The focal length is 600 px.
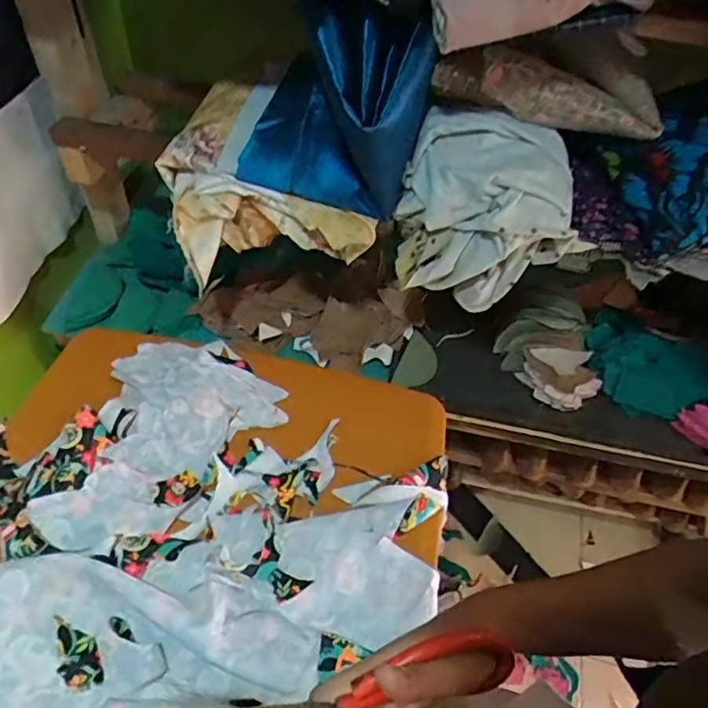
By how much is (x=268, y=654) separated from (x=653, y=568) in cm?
31.6

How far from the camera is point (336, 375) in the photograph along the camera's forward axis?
0.72 meters

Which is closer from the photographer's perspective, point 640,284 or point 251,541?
point 251,541

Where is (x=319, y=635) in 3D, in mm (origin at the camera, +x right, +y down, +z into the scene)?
(-30, 249, 529)

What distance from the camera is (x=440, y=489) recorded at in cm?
63.4

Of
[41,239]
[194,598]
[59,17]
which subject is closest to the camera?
[194,598]

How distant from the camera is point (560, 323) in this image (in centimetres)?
85.2

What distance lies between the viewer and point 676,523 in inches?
44.44

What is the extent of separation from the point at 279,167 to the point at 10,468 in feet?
1.39

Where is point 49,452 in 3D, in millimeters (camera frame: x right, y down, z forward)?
(-310, 100, 607)

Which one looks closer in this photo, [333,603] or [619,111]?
[333,603]

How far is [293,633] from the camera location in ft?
1.73

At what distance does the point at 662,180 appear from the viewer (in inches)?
24.49

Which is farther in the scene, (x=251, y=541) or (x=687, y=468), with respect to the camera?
(x=687, y=468)

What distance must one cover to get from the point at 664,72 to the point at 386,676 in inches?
25.55

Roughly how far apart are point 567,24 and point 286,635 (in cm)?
58.6

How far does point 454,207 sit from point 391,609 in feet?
1.33

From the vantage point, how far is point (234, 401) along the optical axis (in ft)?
2.21

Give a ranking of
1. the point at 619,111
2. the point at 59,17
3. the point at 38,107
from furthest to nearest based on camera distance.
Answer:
the point at 38,107 > the point at 59,17 > the point at 619,111

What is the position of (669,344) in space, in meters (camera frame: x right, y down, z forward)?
(0.458, -0.014, 0.869)

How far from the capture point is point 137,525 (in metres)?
0.57

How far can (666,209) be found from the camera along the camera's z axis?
613 mm

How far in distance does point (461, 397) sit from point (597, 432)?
0.608 ft
